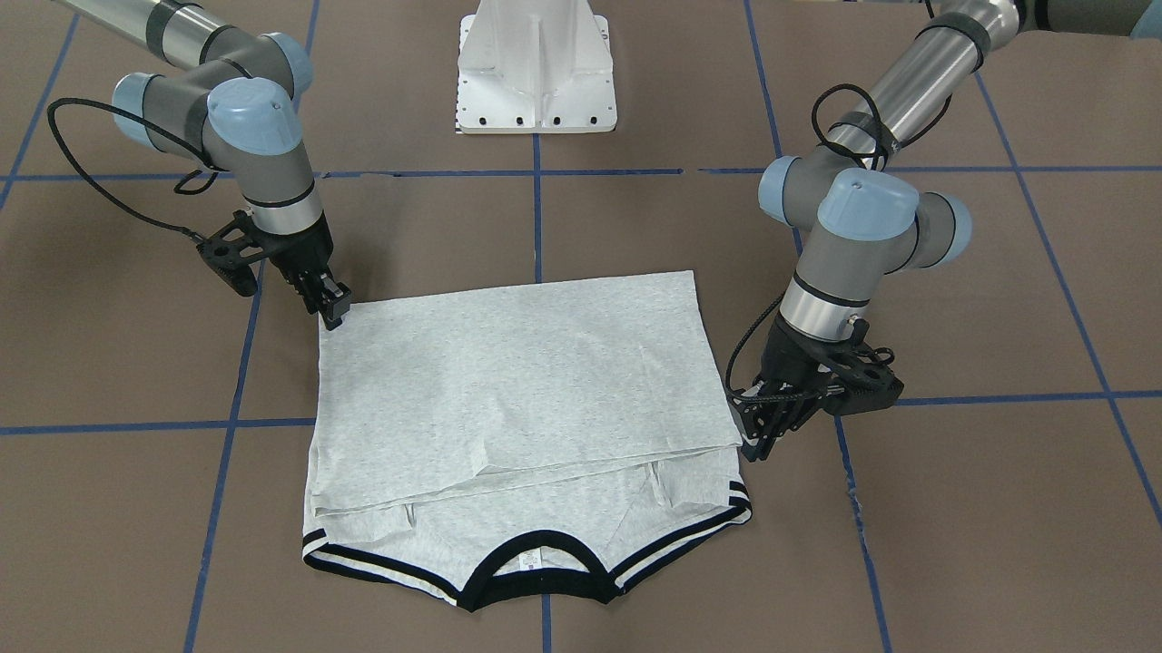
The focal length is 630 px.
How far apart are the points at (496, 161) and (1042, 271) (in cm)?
86.8
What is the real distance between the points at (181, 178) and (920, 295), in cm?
113.6
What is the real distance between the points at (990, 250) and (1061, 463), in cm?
33.1
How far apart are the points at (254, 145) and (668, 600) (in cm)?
66.8
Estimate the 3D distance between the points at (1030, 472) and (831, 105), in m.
0.65
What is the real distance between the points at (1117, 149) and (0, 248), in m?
1.78
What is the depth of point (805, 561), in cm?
77.3
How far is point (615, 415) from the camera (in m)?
0.83
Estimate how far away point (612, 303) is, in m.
0.90
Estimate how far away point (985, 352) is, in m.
0.90
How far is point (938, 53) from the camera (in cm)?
71.8
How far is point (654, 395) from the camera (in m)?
0.84
